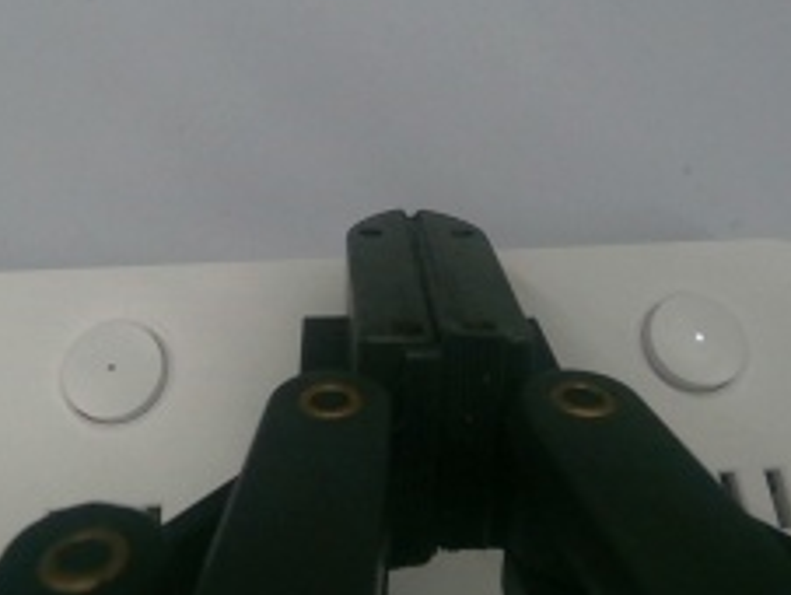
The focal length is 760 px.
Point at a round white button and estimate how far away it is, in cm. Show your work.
Pixel: (113, 372)
Edges: (64, 371), (162, 371)
Apparent span = 162 - 64 = 98 px
Physical span ~ 1.4 cm
Distance = focal length * physical span / apparent span = 760 * 1.4 / 98 = 10.9 cm
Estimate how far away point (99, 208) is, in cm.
15.4
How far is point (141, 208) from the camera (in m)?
0.154
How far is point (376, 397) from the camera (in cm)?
6.8
